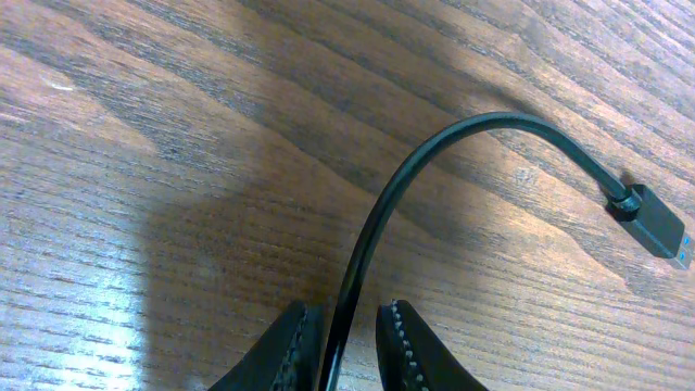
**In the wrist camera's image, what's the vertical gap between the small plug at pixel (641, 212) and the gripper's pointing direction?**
up by 1.3 cm

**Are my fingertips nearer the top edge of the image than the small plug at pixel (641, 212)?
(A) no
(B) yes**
(A) no

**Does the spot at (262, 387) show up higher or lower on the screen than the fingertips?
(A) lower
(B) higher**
(A) lower

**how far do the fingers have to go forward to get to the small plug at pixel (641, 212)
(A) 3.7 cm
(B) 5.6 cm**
(A) 3.7 cm

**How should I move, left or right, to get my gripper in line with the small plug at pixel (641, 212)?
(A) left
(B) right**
(B) right

